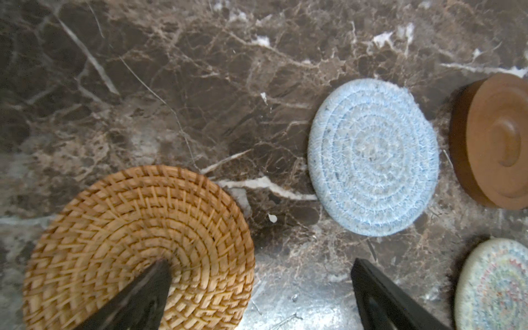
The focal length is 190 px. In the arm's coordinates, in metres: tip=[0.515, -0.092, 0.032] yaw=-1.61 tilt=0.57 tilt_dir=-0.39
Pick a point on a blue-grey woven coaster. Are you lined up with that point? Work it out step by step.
Blue-grey woven coaster: pixel (373, 145)
Where the gripper would land: (254, 259)
Gap right in the image ~ 0.084 m
Gap up in the image ~ 0.067 m
Image right, in the arm's axes = (cos(yaw), sin(yaw)) = (cos(-1.61), sin(-1.61)) = (-0.039, -0.999)
Image up, in the arm's axes = (-sin(yaw), cos(yaw)) = (0.999, -0.039)
Move = gap right * image right + gap up * image up = 0.084 * (-0.039, -0.999) + 0.067 * (0.999, -0.039) = (0.064, -0.087) m
Goal = tip + move = (0.515, -0.092) + (0.064, -0.087) = (0.579, -0.179) m
Distance to move = sqrt(0.064**2 + (-0.087)**2) = 0.108 m
Lined up (within 0.02 m)? 0.108 >= 0.02, so no
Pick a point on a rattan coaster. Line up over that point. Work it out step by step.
Rattan coaster: pixel (151, 213)
Where the gripper would land: (254, 259)
Gap right in the image ~ -0.055 m
Gap up in the image ~ 0.028 m
Image right, in the arm's axes = (cos(yaw), sin(yaw)) = (cos(-1.61), sin(-1.61)) = (-0.039, -0.999)
Image up, in the arm's axes = (-sin(yaw), cos(yaw)) = (0.999, -0.039)
Move = gap right * image right + gap up * image up = -0.055 * (-0.039, -0.999) + 0.028 * (0.999, -0.039) = (0.030, 0.054) m
Goal = tip + move = (0.515, -0.092) + (0.030, 0.054) = (0.545, -0.038) m
Distance to move = sqrt(0.030**2 + 0.054**2) = 0.062 m
Already lined up (within 0.02 m)? 0.062 >= 0.02, so no
